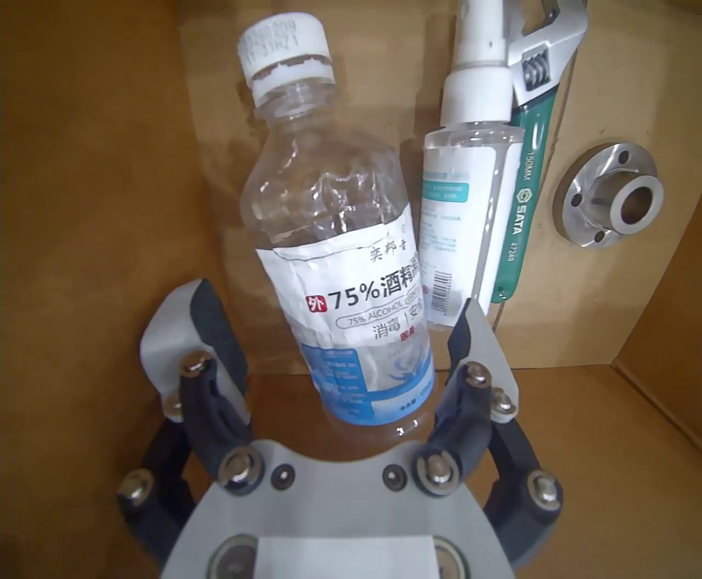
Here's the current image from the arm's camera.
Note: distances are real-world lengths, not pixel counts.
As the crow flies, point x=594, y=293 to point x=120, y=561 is twenty-seven centimetres.
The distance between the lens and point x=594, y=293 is seventeen centimetres.
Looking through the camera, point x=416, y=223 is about fifteen centimetres away.
